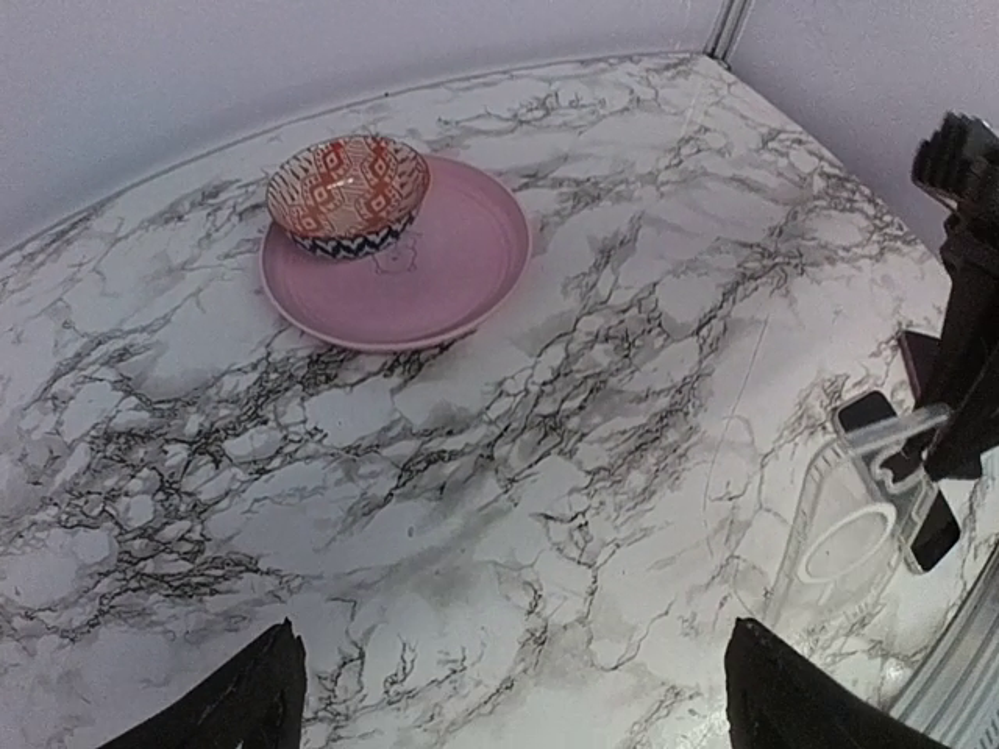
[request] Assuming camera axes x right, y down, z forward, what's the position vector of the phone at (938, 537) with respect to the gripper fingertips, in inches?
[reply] (13.2, 2.6, 8.4)
